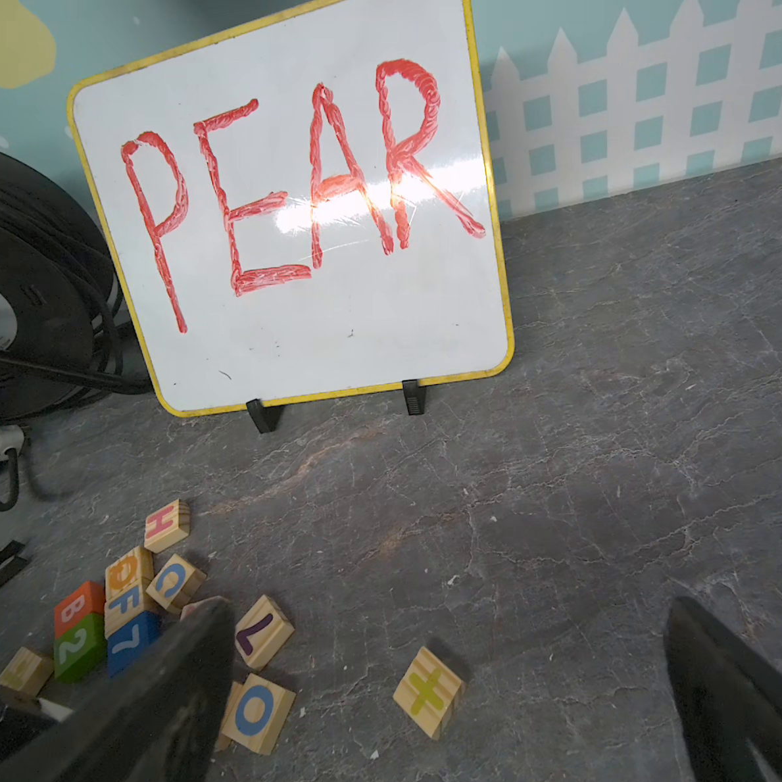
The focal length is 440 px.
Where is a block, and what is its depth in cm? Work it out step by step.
Pixel: (427, 692)
Opposite edges: (403, 678), (453, 707)
Apparent size = √((453 − 403)² + (707 − 678)²) = 58 px
Physical size ≈ 3.1 cm
Distance from the camera = focal length × physical size ÷ apparent size = 440 × 3.1 ÷ 58 = 23.5 cm
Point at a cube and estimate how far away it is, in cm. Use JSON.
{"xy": [81, 648], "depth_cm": 32.0}
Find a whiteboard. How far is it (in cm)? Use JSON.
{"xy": [335, 319], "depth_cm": 38.7}
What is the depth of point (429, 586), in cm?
29.6
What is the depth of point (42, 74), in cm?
50.7
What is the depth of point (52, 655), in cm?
34.0
